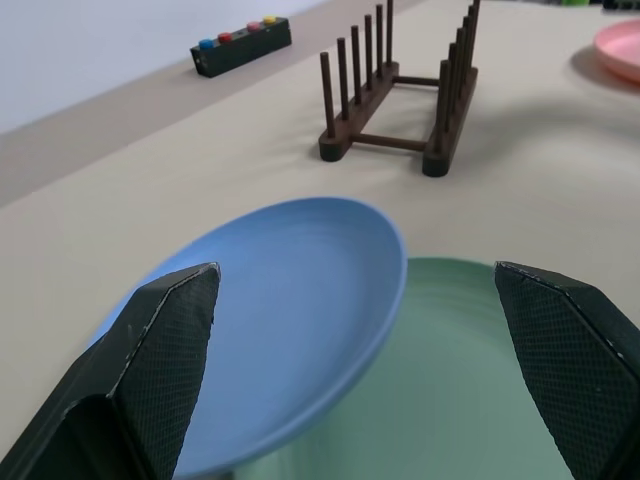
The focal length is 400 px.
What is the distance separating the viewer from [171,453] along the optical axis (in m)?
0.070

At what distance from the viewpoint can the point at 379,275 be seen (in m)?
0.214

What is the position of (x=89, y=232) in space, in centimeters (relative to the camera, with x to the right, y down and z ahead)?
(-20.6, -1.0, 34.9)

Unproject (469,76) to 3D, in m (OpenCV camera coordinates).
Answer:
(0.170, -0.191, 0.445)

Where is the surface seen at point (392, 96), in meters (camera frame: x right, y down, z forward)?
(0.087, -0.177, 0.473)

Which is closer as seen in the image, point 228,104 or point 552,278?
point 552,278

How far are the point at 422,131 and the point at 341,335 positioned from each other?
27.3 centimetres

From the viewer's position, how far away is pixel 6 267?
0.328m

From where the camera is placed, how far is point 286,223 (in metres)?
0.282

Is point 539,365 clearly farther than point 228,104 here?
No

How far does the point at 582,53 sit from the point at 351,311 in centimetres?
52.8

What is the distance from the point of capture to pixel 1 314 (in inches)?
11.19

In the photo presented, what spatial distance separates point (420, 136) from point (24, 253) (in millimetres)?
381

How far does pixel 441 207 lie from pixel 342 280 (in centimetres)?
12.7

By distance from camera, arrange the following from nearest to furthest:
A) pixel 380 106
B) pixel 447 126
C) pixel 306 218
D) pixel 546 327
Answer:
1. pixel 546 327
2. pixel 306 218
3. pixel 447 126
4. pixel 380 106

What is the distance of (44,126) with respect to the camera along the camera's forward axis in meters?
0.557

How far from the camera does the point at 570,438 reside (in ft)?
0.234

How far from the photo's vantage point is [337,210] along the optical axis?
0.264m

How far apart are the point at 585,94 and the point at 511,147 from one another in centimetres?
14.9

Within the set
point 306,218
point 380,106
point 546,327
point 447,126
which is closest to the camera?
point 546,327

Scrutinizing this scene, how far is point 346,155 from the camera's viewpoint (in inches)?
15.23

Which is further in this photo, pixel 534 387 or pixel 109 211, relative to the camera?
pixel 109 211

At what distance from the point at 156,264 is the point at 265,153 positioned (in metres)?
0.169
